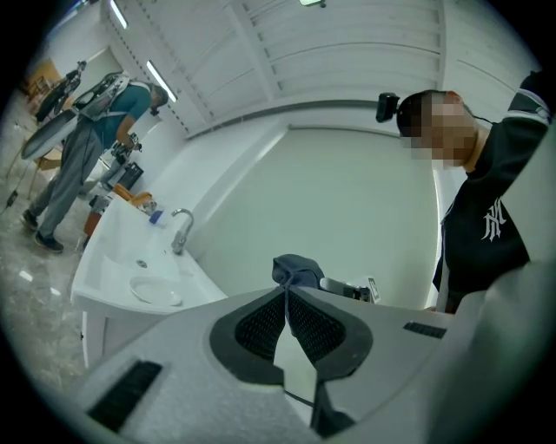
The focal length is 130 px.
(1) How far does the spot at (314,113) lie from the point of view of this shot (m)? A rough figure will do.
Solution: The spot at (314,113) sits about 1.3 meters away.
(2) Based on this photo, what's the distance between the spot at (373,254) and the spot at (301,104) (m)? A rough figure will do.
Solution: 1.9 meters
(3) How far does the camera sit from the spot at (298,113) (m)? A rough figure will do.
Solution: I'd estimate 1.4 meters.
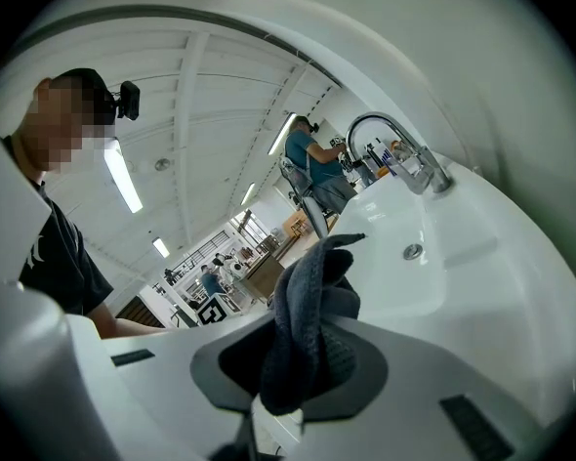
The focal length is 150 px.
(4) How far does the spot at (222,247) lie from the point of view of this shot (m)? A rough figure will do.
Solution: The spot at (222,247) sits about 5.0 meters away.
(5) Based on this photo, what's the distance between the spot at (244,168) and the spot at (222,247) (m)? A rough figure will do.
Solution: 2.8 meters
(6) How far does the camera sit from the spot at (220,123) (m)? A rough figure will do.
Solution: I'd estimate 2.2 meters.
